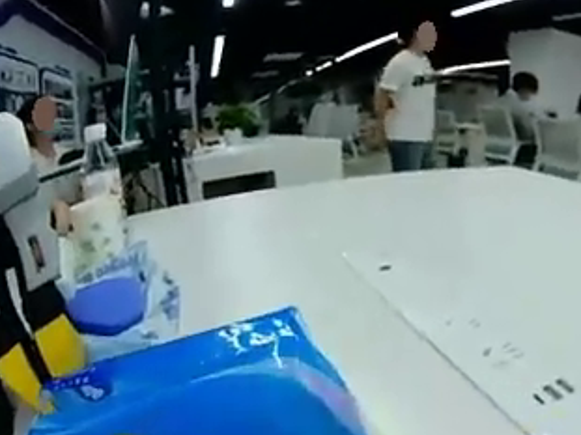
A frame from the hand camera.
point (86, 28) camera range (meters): 4.12
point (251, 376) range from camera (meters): 0.13
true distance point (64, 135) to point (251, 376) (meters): 4.85
